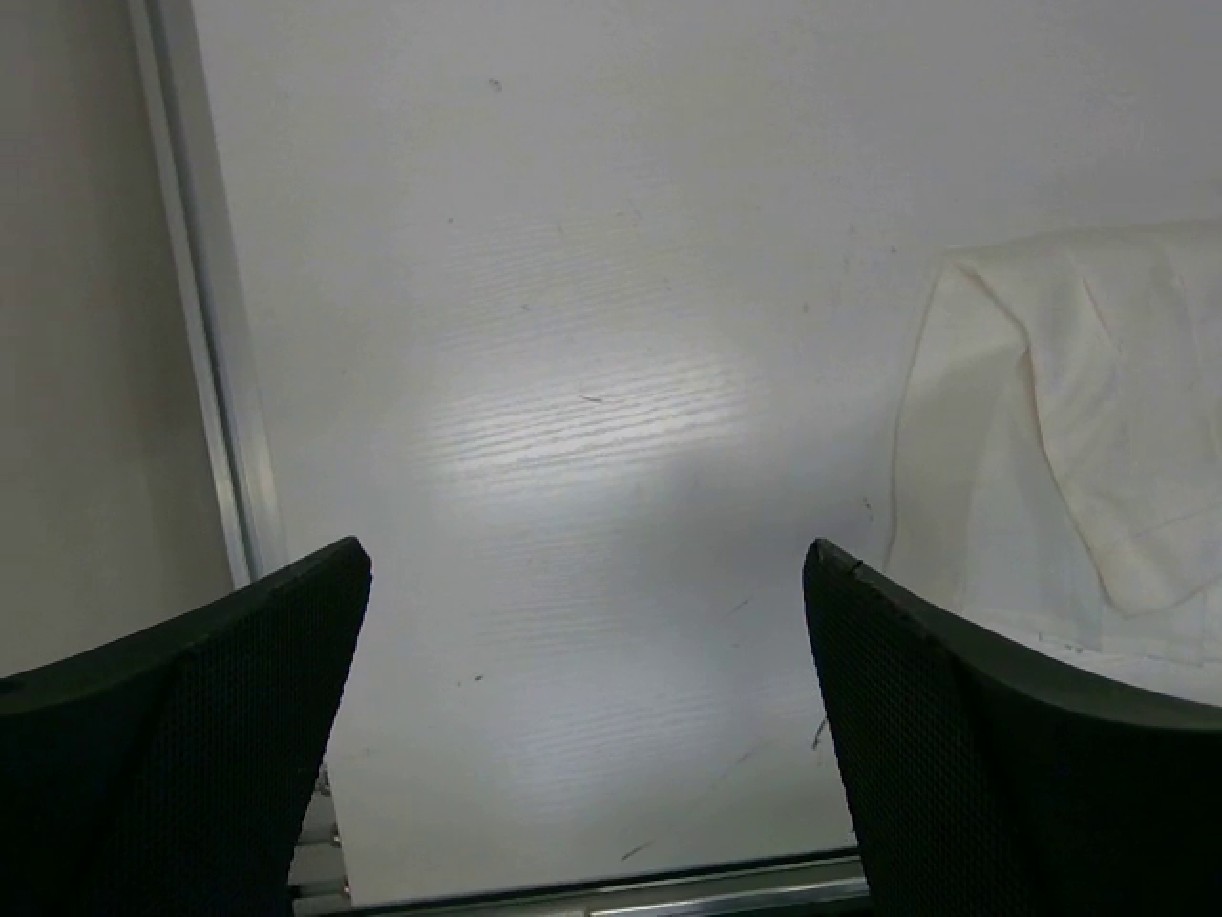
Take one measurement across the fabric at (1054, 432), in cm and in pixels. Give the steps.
Physical size ≈ 19.4 cm
Edges: (1054, 235), (1054, 635)
Size in the image = 635 - 235 = 400 px
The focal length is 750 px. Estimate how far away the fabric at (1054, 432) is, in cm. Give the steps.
Distance from the camera = focal length * physical size / size in the image = 750 * 19.4 / 400 = 36.4 cm
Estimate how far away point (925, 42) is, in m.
0.364
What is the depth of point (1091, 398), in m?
0.358
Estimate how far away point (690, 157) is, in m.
0.376
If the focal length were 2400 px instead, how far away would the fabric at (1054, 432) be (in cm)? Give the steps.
Distance from the camera = focal length * physical size / size in the image = 2400 * 19.4 / 400 = 116.4 cm
